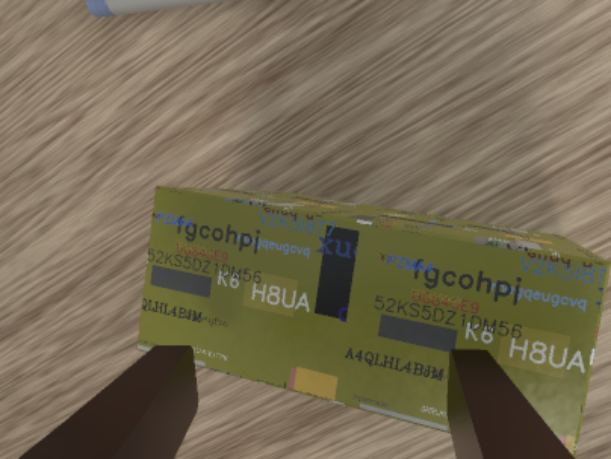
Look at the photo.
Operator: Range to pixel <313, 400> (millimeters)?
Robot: 231 millimeters
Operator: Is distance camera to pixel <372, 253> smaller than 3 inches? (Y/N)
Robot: N
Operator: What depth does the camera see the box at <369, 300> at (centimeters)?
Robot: 12.3 centimeters
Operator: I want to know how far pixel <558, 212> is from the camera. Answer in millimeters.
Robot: 190 millimeters
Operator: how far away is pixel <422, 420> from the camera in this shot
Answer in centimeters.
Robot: 11.9 centimeters
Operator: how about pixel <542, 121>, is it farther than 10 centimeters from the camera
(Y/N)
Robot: Y
